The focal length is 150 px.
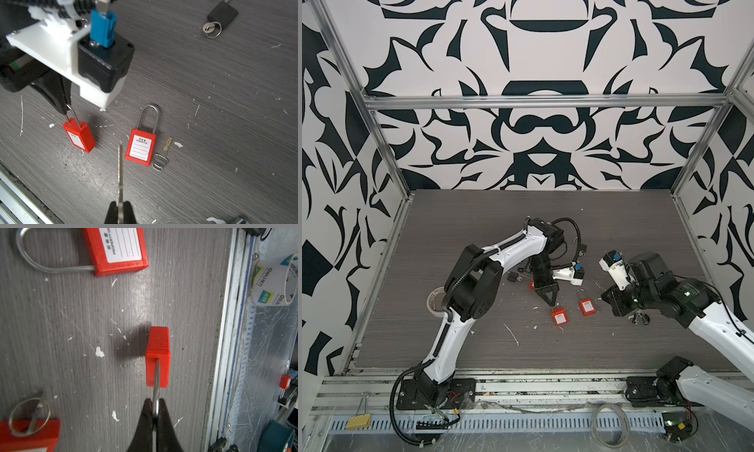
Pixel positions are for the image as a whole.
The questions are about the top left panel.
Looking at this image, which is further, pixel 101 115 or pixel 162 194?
pixel 101 115

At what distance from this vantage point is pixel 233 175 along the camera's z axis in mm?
234

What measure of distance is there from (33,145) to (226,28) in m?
0.382

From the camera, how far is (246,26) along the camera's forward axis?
27.0cm

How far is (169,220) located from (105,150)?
5.48 inches

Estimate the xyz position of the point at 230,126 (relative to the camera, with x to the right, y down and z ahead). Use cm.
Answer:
(11.5, 2.1, 24.5)

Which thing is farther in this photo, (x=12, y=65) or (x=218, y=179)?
(x=218, y=179)

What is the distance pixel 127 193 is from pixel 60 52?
21.0cm

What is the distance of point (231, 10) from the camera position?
263 millimetres

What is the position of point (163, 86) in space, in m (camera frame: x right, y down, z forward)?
(0.020, -0.039, 0.260)

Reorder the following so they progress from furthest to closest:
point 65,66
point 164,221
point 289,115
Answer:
point 289,115 → point 164,221 → point 65,66

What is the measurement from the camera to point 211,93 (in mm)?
254

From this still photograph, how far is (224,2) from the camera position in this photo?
26.6 centimetres

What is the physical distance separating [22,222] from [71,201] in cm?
10.6

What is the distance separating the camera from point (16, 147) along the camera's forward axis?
254 mm

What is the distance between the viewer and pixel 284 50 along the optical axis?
0.856 feet

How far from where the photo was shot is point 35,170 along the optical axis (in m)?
0.244
